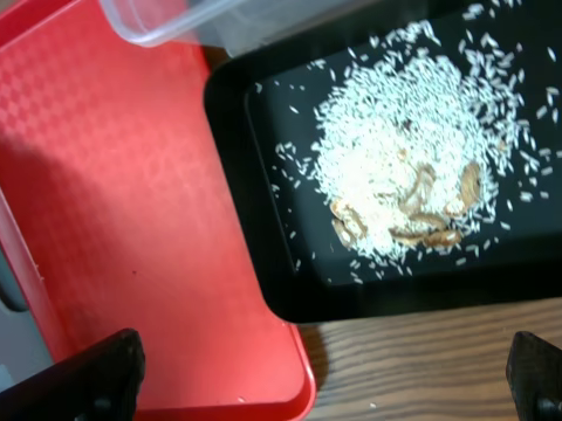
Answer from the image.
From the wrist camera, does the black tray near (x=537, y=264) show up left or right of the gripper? right
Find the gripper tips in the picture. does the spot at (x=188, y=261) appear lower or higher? higher
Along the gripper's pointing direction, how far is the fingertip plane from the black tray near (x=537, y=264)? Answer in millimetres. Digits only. 141
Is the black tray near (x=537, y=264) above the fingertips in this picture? yes
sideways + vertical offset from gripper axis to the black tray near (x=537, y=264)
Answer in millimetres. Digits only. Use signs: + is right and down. 140, 66
